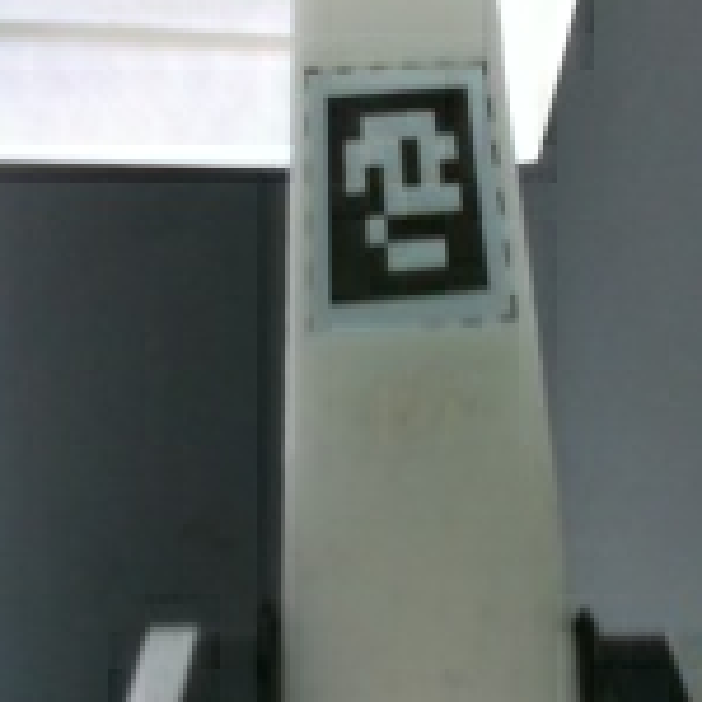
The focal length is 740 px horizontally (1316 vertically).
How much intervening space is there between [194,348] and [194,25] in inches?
4.14

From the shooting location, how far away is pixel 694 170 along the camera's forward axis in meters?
0.23

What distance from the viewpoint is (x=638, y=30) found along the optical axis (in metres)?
0.20

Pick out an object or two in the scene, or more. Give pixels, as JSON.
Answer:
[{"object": "post", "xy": [423, 194]}]

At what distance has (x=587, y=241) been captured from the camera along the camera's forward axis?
0.24 m

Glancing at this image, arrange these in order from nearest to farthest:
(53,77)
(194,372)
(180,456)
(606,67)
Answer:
(53,77), (606,67), (194,372), (180,456)

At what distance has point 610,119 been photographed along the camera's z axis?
218 millimetres

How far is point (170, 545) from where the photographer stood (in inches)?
12.18

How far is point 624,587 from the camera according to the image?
35.6cm

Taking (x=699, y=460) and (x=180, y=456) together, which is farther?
(x=699, y=460)

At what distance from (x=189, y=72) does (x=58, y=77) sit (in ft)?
0.09

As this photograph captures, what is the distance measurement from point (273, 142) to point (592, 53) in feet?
0.31

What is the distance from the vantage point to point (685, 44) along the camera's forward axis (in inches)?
8.12

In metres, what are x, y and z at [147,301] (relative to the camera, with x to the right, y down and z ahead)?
(-0.066, -0.009, 0.241)

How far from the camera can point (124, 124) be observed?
0.17 metres

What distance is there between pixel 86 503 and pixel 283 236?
4.44 inches

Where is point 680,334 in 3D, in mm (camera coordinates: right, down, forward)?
(121, -3, 268)

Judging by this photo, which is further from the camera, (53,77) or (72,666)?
(72,666)
